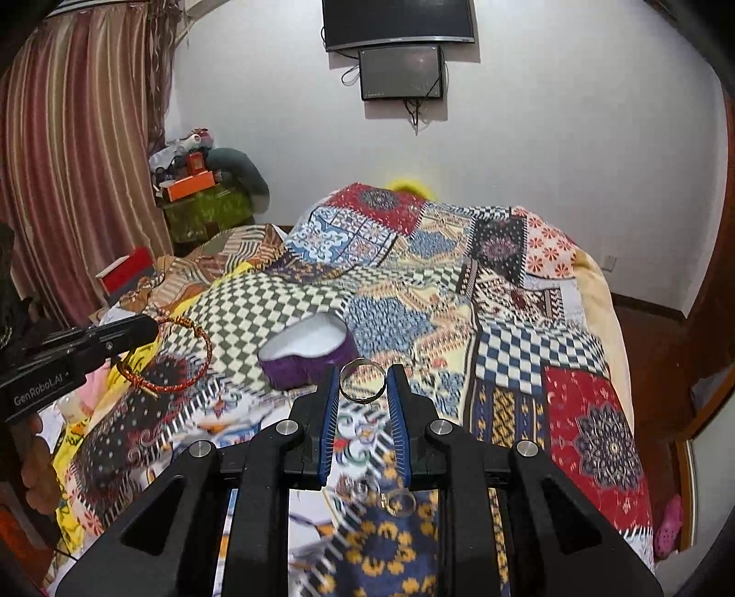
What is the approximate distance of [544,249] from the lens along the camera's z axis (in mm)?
554

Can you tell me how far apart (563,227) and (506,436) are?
4.719 ft

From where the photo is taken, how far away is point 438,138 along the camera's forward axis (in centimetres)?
117.2

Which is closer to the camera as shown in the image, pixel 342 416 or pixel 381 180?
pixel 342 416

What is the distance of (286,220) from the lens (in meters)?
1.76

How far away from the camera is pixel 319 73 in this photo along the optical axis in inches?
44.49

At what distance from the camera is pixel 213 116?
144.3 cm

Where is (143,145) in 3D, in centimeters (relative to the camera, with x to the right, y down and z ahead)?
(-140.1, -103.1, 123.5)

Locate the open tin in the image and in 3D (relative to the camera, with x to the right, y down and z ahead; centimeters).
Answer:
[308,356], at (-4.4, 4.6, 24.4)

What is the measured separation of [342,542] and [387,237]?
0.60 meters

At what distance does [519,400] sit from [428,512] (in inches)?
6.02

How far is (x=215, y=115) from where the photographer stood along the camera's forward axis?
1.44 metres

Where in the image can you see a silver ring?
[362, 381]

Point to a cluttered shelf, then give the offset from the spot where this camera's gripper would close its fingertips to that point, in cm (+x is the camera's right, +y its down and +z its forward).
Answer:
(202, 193), offset (-86.7, -65.1, 119.9)

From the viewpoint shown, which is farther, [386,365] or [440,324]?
[440,324]

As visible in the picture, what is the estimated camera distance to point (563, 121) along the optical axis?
85.6cm

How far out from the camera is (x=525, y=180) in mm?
1120

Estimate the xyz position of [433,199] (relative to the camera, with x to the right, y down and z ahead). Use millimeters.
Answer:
(389, -542, 1368)

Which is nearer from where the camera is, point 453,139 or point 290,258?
point 290,258

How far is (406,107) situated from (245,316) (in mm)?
1289
